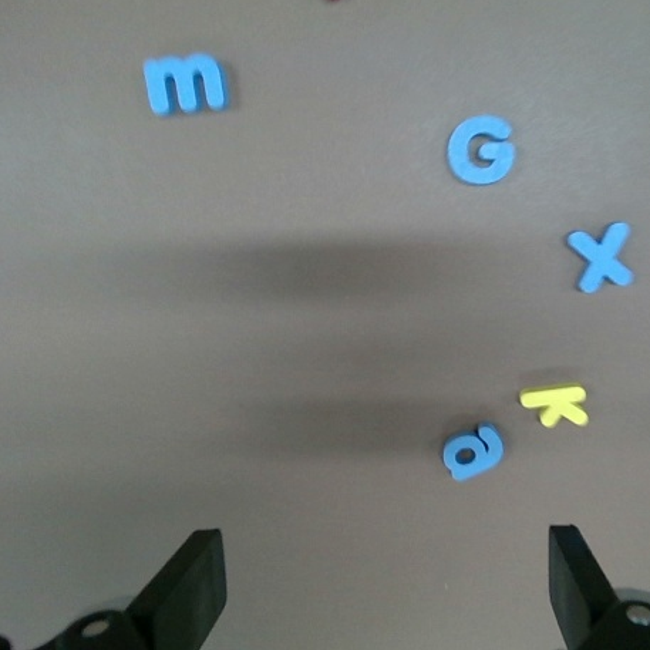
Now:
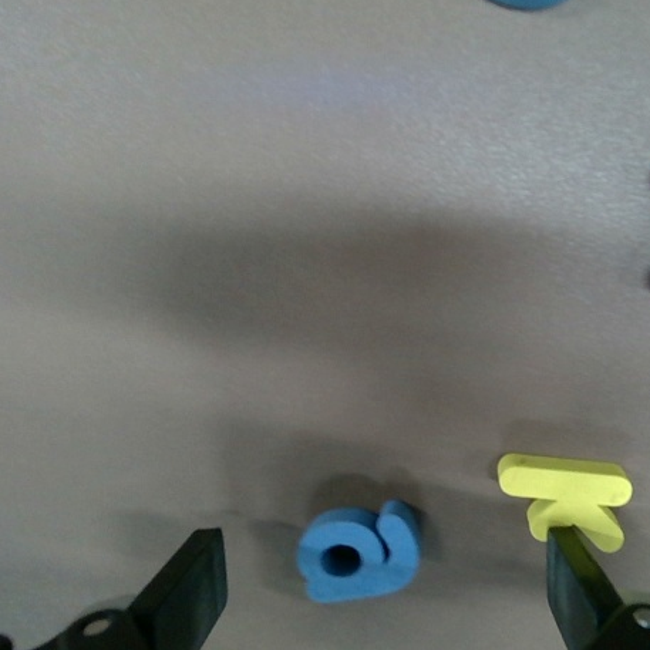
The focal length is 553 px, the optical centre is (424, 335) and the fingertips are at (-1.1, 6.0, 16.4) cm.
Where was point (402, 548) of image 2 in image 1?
[494, 443]
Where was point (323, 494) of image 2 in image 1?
[449, 426]
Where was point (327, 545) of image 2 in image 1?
[457, 450]
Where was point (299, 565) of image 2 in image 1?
[445, 463]
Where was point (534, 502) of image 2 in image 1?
[541, 409]
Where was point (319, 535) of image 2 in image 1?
[452, 446]
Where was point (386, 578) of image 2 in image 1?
[489, 459]
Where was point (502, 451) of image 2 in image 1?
[520, 386]
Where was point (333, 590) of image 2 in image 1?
[465, 472]
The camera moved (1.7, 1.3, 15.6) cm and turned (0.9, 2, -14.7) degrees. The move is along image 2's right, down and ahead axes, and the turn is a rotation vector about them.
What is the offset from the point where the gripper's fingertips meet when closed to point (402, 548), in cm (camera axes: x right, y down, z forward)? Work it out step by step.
Same point in image 1: (494, 443)
Lens distortion: small
With the camera's turn undone = (494, 443) rotated by (-0.9, -2, 14.7) degrees = (444, 463)
Shift in y = 463 − 548 = -85 px
Pixels from centre = 463 − 335 = 128 px
Depth = (focal length × move down − pixels from centre × move ahead) ÷ shift = (553 × 1.3 − 128 × 15.6) ÷ (-85) = (718.9 − 1996.8) ÷ (-85) = -1277.9 ÷ (-85) = 15.0 cm
Right of the camera = (x − centre x) × depth ÷ focal length = (402 − 424) × 15.0 ÷ 553 = -0.6 cm
Down from the camera = (y − centre y) × depth ÷ focal length = (548 − 335) × 15.0 ÷ 553 = 5.8 cm
Offset = (right, down, depth) − fingertips = (-0.6, 5.8, 15.0) − (-1.1, 6.0, 16.4) = (0.5, -0.2, -1.4) cm
Between the fingers? yes
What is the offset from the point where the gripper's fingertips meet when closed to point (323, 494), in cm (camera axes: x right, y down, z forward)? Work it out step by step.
Same point in image 1: (449, 426)
Lens distortion: small
With the camera's turn undone = (449, 426) rotated by (-0.9, -2, 14.7) degrees = (405, 436)
Shift in x = 405 − 323 = 82 px
Pixels from centre = 405 − 424 = -19 px
Depth = (focal length × move right − pixels from centre × move ahead) ÷ shift = (553 × 1.7 − (-19) × 15.6) ÷ 82 = (940.1 − (-296.4)) ÷ 82 = 1236.5 ÷ 82 = 15.1 cm
Right of the camera = (x − centre x) × depth ÷ focal length = (323 − 424) × 15.1 ÷ 553 = -2.8 cm
Down from the camera = (y − centre y) × depth ÷ focal length = (494 − 335) × 15.1 ÷ 553 = 4.3 cm
Offset = (right, down, depth) − fingertips = (-2.8, 4.3, 15.1) − (-1.1, 6.0, 16.4) = (-1.7, -1.7, -1.3) cm
Between the fingers? maybe
